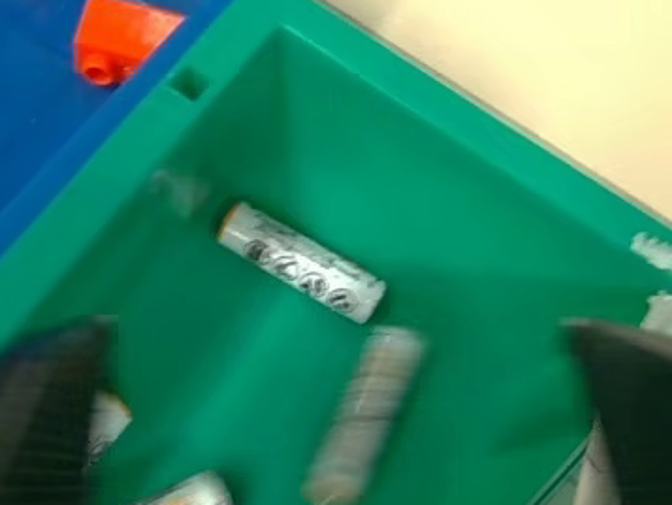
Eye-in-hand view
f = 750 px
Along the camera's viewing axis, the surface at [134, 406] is 19.4 centimeters out.
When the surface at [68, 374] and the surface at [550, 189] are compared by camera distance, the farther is the surface at [550, 189].
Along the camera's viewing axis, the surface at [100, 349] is 8.7 centimeters out.
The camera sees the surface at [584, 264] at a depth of 17.4 centimeters.
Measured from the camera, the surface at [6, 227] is 14.1 centimeters away.
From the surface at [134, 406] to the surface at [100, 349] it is 11.4 centimeters.
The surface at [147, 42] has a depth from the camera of 21.9 centimeters.
